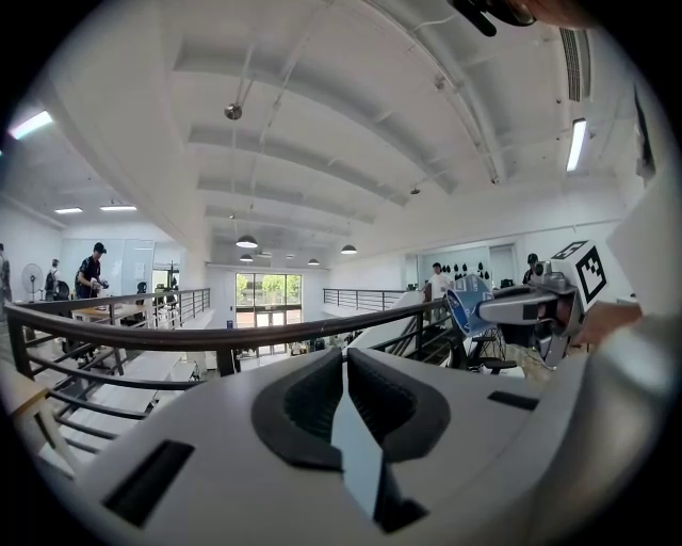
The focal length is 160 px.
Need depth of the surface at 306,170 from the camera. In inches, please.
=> Approx. 127.6 in.
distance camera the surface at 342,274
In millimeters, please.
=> Approx. 6264 mm.
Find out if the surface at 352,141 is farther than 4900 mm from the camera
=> Nope.
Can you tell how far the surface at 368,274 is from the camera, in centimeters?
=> Approx. 560.9 cm.
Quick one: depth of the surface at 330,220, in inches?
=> Approx. 217.3 in.
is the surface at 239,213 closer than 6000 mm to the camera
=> Yep.
